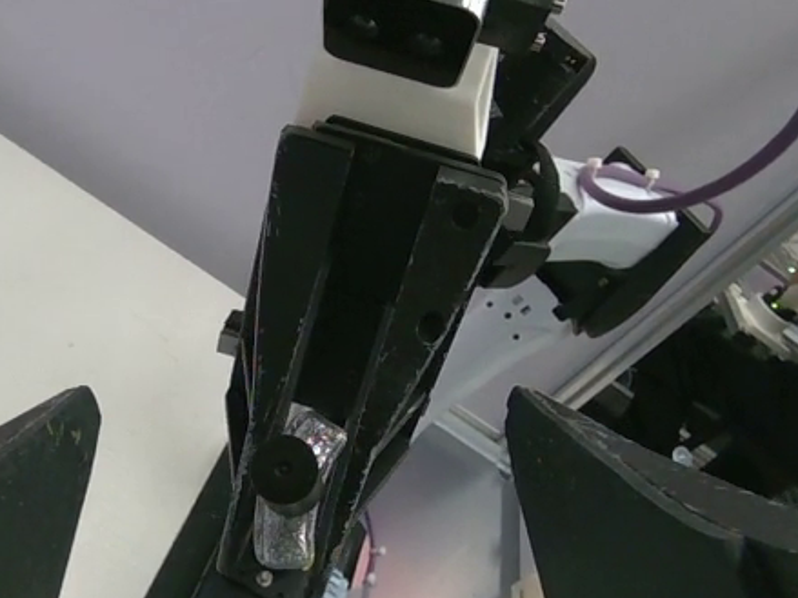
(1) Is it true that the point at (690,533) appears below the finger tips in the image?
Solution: yes
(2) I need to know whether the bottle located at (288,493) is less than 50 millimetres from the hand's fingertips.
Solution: yes
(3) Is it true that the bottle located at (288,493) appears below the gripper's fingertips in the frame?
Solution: yes
